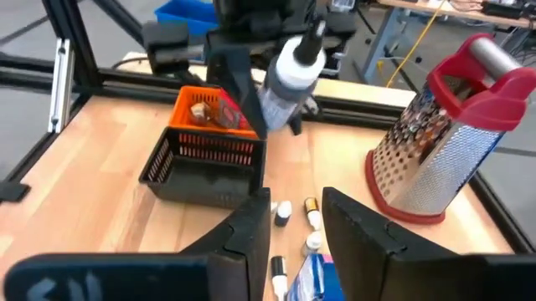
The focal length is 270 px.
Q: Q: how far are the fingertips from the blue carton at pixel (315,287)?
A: approximately 13.6 cm
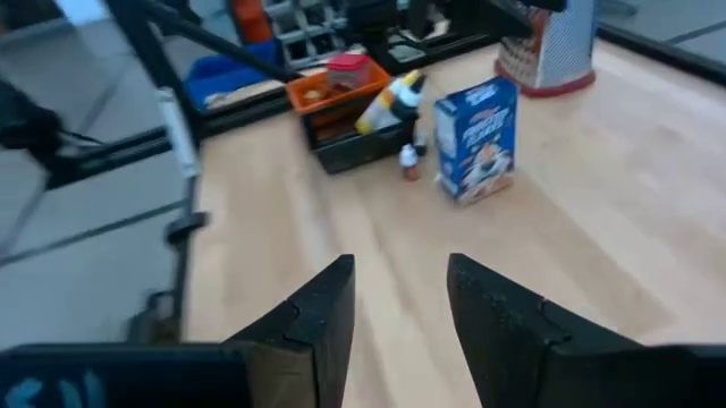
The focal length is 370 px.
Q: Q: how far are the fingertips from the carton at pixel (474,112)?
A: approximately 29.1 cm
